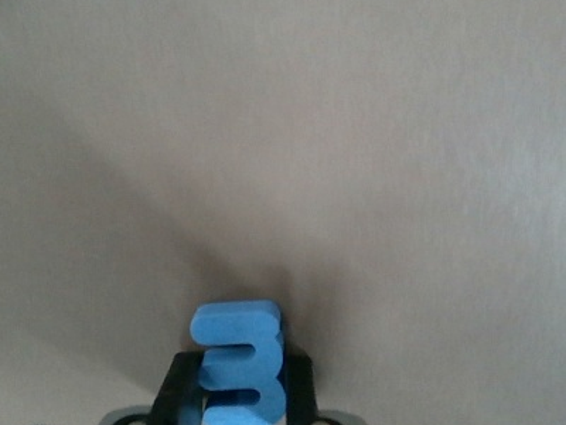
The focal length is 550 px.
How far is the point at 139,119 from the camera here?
0.462 ft

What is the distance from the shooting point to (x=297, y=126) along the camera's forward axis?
0.459 feet

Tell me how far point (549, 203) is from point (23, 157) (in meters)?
0.139

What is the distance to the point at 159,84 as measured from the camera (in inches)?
5.44

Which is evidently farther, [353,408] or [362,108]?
[353,408]

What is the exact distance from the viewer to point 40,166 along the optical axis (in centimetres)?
14.5

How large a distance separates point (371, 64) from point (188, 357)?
9.5 centimetres

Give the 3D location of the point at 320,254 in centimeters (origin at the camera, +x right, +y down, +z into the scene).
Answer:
(1.0, 1.1, 14.8)

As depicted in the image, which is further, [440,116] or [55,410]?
[55,410]

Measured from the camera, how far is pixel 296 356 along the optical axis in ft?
0.513

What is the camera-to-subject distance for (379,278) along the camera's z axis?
0.150 m

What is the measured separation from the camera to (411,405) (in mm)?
159

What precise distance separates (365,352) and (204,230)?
5.7 cm

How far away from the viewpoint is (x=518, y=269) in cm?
14.8

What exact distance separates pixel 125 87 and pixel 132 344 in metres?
0.072

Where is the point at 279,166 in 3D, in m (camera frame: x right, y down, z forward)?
(-0.001, -0.012, 0.143)

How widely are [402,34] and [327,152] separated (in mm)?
34

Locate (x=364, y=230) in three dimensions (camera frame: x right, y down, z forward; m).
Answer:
(0.022, 0.005, 0.146)

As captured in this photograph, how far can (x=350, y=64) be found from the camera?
0.445 ft

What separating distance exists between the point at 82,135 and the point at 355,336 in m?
0.092

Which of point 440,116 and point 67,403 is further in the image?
point 67,403
